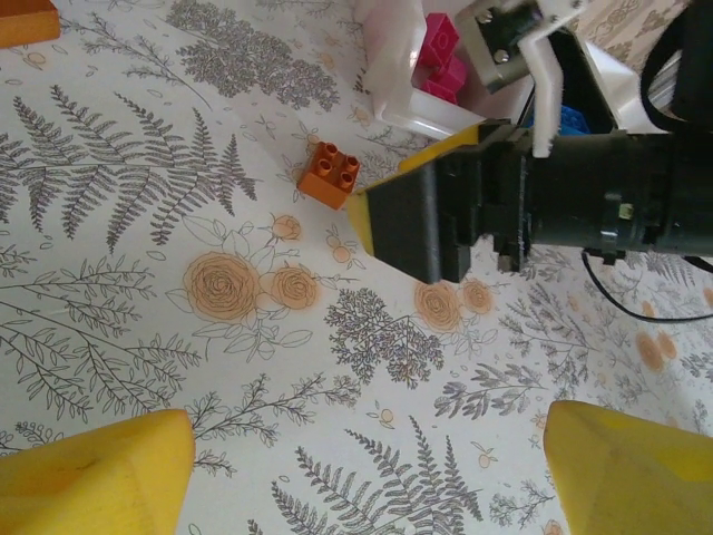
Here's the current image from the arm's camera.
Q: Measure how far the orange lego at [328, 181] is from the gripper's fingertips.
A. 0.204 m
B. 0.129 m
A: A.
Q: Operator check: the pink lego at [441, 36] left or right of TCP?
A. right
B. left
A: A.
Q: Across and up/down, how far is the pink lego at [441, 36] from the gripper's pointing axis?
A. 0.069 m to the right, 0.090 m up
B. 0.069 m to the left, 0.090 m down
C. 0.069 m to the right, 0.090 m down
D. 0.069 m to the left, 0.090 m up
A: A.
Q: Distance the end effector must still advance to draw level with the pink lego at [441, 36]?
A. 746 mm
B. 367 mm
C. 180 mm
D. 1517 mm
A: B.
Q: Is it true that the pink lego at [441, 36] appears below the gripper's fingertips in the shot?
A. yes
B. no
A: B.
